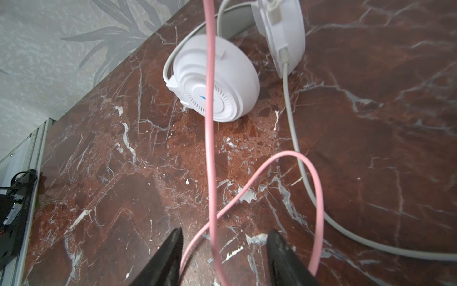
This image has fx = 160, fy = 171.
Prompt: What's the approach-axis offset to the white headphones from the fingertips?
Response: Approximately 11.2 cm.

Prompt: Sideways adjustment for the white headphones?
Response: It comes to 5.0 cm right.

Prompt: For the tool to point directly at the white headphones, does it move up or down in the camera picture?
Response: Up, in the image.

